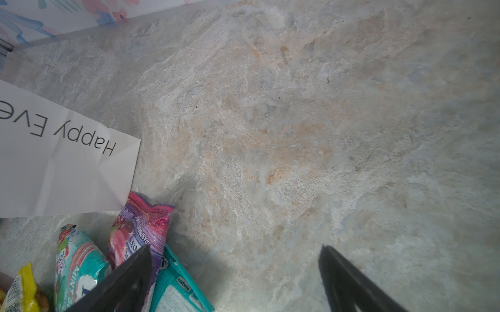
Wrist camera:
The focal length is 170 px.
Aligning the claw with the teal plastic packet located at (177, 295) in the gripper's frame takes 7.2 cm to the left and 13.8 cm down.
